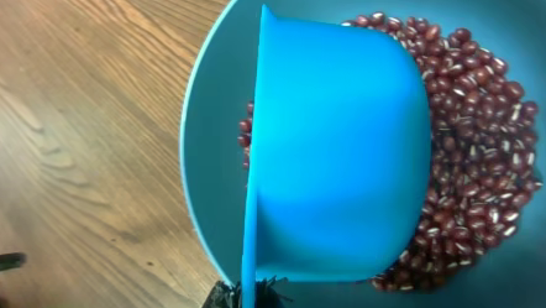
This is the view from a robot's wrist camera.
Prompt: Now determine: the scoop at (337, 150) or the spot at pixel (210, 233), which is farther from the camera?
a) the scoop at (337, 150)
b) the spot at pixel (210, 233)
Response: b) the spot at pixel (210, 233)

Prompt: Depth of the spot at pixel (153, 277) minus depth of the spot at pixel (527, 177)?
a) 6.3 inches
b) 12.0 inches
c) 3.3 inches
d) 1.7 inches
Response: a) 6.3 inches

Prompt: what depth is the spot at pixel (107, 243) at
a) 14.0 inches
b) 7.3 inches
c) 27.2 inches
Response: a) 14.0 inches

Prompt: Let me know the depth of the spot at pixel (11, 148).
a) 8.8 inches
b) 17.4 inches
c) 4.4 inches
Response: b) 17.4 inches

Prompt: Need depth of the spot at pixel (200, 37) from the camera.
a) 20.8 inches
b) 12.6 inches
Response: b) 12.6 inches

Prompt: What's the camera depth reading for the spot at pixel (455, 256)?
a) 7.0 inches
b) 4.1 inches
Response: a) 7.0 inches

Prompt: Between the scoop at (337, 150) and the spot at pixel (11, 148), how far is it?
a) 9.8 inches
b) 18.2 inches
c) 5.3 inches
d) 2.9 inches
Response: b) 18.2 inches

